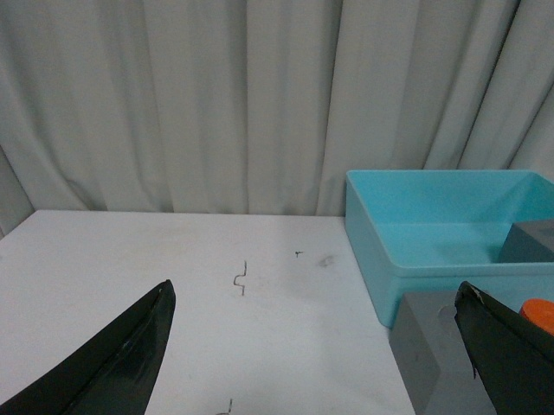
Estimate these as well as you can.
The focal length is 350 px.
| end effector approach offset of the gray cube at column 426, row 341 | 4.9 inches |
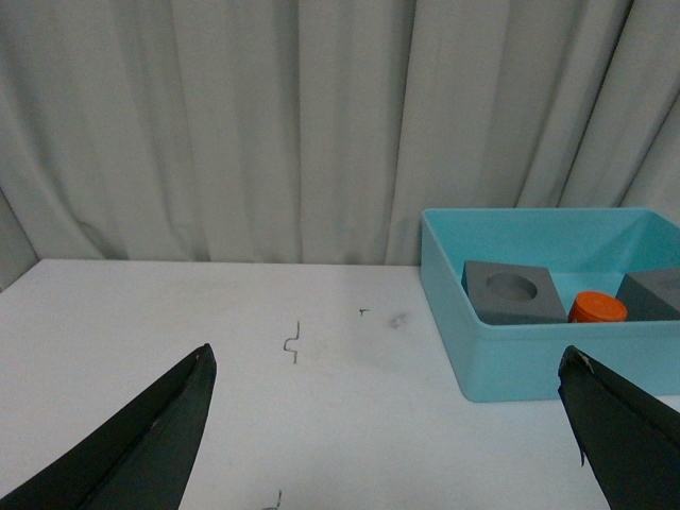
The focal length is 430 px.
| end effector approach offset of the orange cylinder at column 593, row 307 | 9.7 inches |
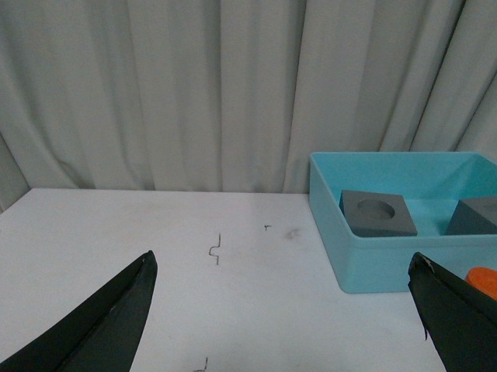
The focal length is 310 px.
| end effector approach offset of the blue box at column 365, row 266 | 7.9 inches |
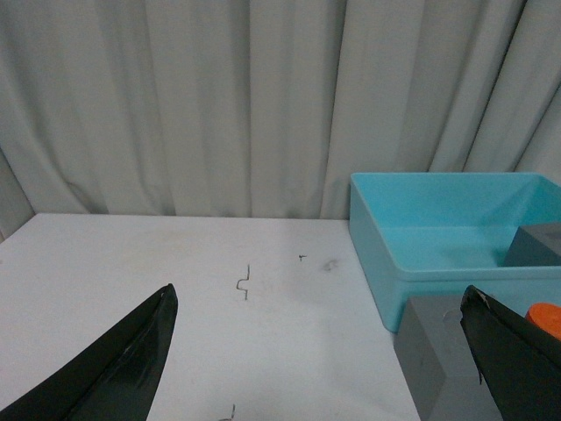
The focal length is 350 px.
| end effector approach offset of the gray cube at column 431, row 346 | 4.9 inches |
